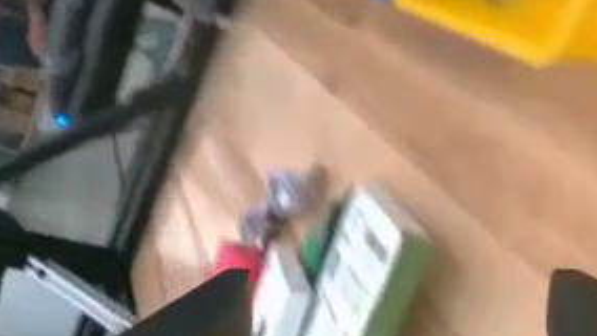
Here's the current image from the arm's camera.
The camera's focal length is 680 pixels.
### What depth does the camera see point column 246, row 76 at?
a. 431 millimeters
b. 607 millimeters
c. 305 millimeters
b. 607 millimeters

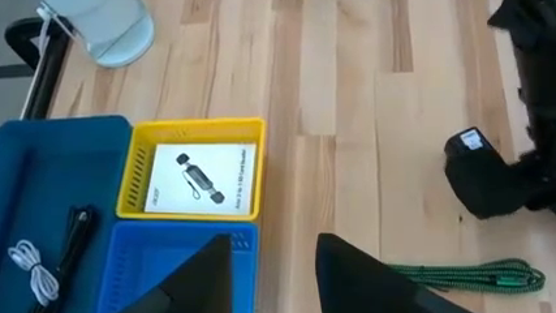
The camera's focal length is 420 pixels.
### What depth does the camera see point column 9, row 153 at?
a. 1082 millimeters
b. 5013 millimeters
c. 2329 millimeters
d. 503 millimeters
d. 503 millimeters

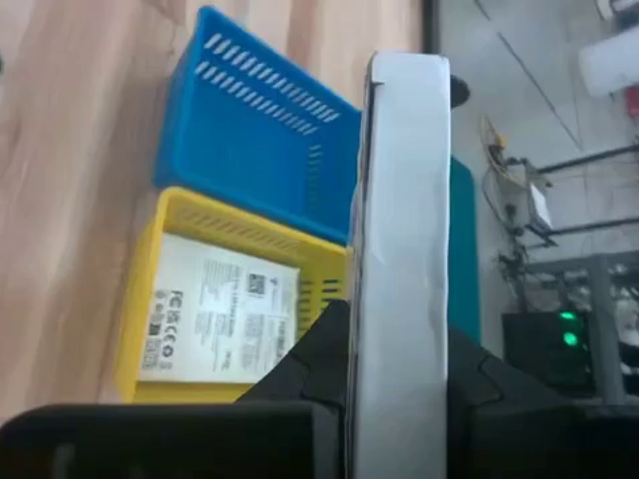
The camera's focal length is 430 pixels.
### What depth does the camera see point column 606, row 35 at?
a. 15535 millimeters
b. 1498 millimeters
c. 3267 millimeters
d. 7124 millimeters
c. 3267 millimeters

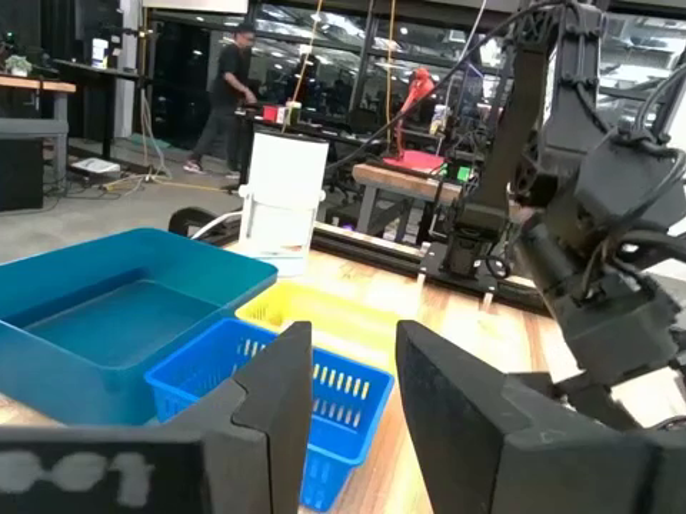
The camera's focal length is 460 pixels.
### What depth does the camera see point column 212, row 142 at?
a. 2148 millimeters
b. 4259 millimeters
b. 4259 millimeters

